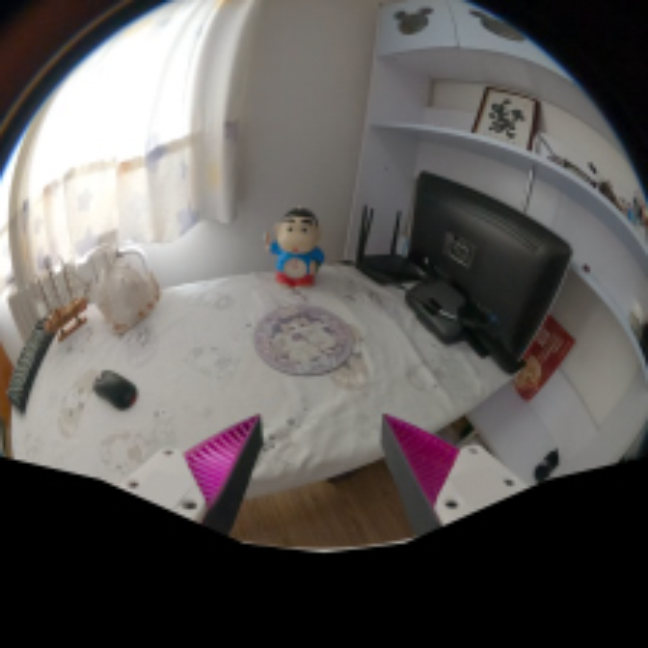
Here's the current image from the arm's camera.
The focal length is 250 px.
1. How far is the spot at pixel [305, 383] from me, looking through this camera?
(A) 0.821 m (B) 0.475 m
(B)
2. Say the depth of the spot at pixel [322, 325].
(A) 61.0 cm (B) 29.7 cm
(A)
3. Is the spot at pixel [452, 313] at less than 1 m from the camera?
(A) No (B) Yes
(B)
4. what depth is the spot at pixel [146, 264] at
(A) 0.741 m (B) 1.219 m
(A)
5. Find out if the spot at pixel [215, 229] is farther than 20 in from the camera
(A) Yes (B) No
(A)
